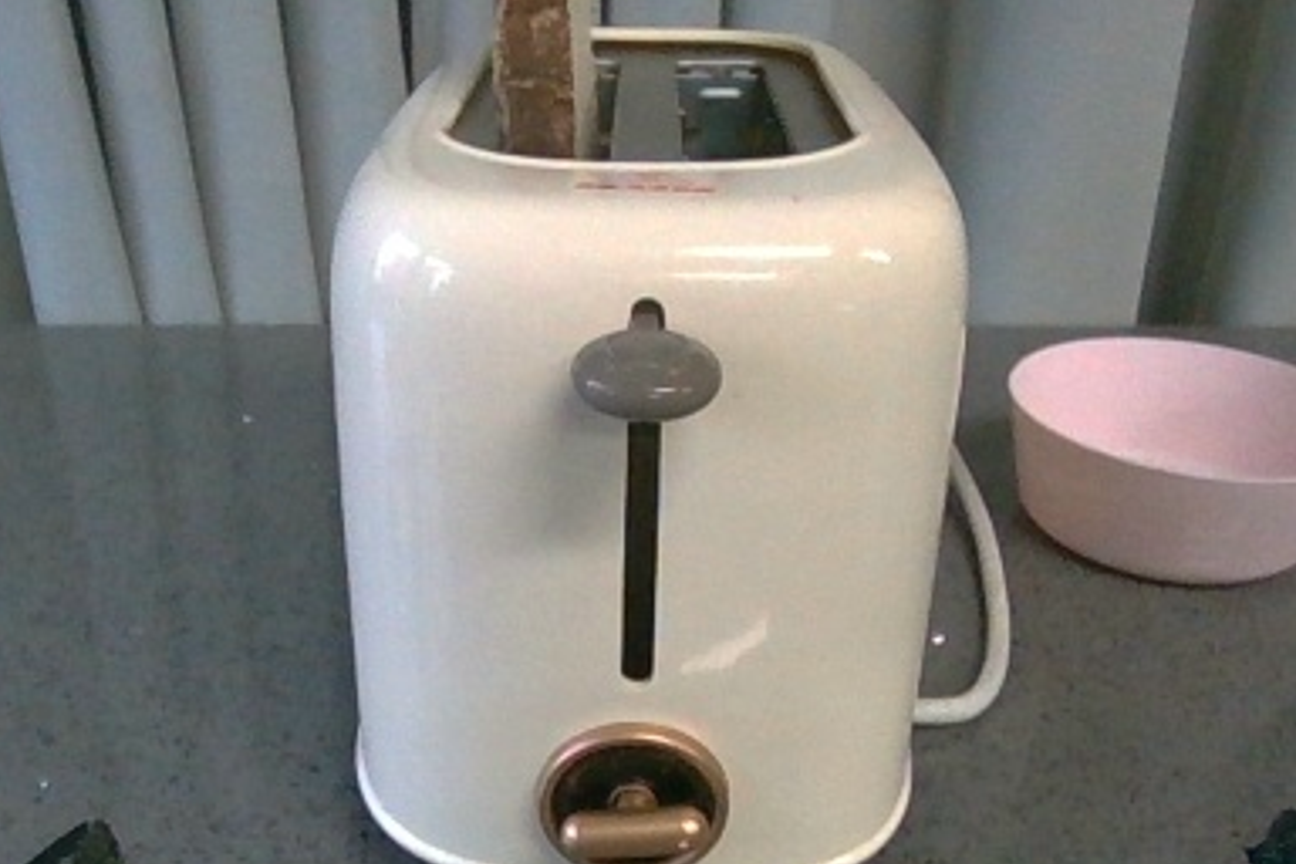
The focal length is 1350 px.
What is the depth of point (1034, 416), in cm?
43.2
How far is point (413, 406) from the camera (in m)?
0.249
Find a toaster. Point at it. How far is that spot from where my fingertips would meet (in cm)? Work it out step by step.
Where the fingertips would meet: at (663, 836), depth ~ 10.2 cm
Toaster: at (649, 379), depth ~ 21.5 cm
Forward = object depth - fingertip depth = 21.5 - 10.2 = 11.3 cm
Right of the fingertips ~ 0.8 cm
Down from the fingertips ~ -4.9 cm
Distance = sqrt(forward**2 + right**2 + down**2) = sqrt(11.3**2 + 0.8**2 + (-4.9)**2) = 12.3 cm
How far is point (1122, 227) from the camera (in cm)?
61.5
